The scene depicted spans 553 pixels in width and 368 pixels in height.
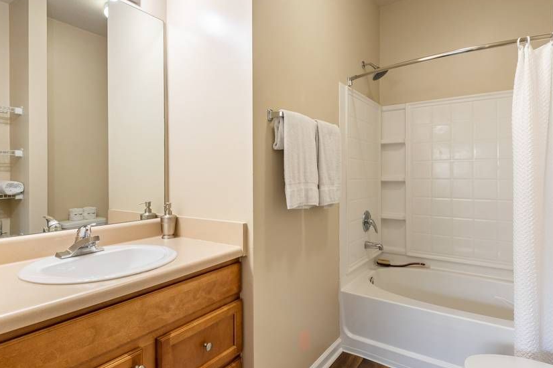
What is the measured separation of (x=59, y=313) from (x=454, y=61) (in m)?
2.86

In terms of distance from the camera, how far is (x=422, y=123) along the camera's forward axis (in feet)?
8.44

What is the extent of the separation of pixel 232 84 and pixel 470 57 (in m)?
2.02

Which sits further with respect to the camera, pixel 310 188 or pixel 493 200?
pixel 493 200

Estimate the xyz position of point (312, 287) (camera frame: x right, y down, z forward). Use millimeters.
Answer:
(212, 593, 1853)

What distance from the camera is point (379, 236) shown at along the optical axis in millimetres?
2750

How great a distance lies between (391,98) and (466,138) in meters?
0.71

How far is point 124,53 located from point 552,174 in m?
2.18

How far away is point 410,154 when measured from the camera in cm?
263

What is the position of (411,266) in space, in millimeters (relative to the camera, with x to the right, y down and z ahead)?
(1098, 667, 2555)

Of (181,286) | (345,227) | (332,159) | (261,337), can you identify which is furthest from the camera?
(345,227)

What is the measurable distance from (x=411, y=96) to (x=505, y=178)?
37.8 inches

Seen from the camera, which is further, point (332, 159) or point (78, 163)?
point (332, 159)

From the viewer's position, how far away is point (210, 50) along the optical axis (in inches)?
62.1

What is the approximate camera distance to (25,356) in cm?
84

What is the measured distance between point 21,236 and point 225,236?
0.76 m

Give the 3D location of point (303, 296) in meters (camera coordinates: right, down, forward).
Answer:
(0.15, 0.62, 1.77)

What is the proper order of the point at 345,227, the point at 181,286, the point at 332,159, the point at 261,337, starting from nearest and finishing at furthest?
the point at 181,286 → the point at 261,337 → the point at 332,159 → the point at 345,227

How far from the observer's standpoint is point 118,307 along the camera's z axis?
3.32ft

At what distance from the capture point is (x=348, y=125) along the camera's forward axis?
220 cm

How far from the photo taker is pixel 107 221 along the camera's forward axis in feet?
5.14

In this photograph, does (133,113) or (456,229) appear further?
(456,229)

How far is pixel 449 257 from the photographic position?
8.12ft
